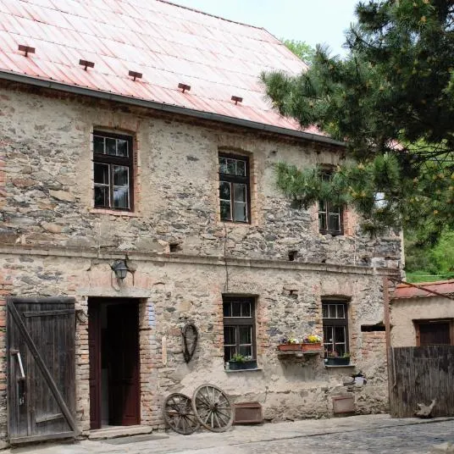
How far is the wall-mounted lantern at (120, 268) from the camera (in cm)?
1343.0
